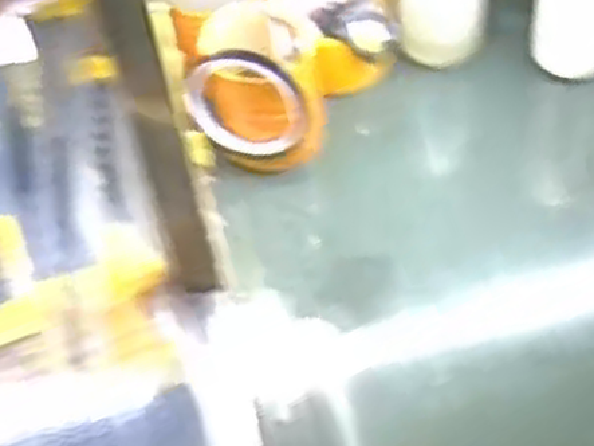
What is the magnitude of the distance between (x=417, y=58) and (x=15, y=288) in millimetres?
383

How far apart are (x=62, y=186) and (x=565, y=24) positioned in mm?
422

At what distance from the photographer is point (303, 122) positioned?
79.2 centimetres

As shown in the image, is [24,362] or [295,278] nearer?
[24,362]

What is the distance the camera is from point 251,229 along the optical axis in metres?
0.81

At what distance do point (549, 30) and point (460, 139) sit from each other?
15.7 cm

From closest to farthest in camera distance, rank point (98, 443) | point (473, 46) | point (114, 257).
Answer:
point (98, 443)
point (114, 257)
point (473, 46)

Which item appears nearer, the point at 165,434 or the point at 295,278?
the point at 165,434

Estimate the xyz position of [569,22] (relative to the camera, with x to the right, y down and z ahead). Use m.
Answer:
(0.227, -0.168, 0.850)

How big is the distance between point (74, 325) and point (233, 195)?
6.00 inches

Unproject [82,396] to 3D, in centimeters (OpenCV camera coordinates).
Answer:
(-13.9, 11.5, 72.5)

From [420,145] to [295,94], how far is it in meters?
0.26

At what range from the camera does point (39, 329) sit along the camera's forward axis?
745mm

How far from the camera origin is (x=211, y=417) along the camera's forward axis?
71.6 centimetres

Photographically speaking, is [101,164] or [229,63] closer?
[229,63]

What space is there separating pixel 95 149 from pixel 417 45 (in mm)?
283

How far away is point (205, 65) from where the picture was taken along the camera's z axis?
2.524 ft

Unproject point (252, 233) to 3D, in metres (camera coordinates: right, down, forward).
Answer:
(-0.032, 0.007, 0.817)

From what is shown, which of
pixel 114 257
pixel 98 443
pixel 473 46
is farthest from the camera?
pixel 473 46

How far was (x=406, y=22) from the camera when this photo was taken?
0.90 m

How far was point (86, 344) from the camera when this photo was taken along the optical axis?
74.5 cm

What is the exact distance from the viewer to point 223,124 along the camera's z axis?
799 mm

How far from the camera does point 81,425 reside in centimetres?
71.4
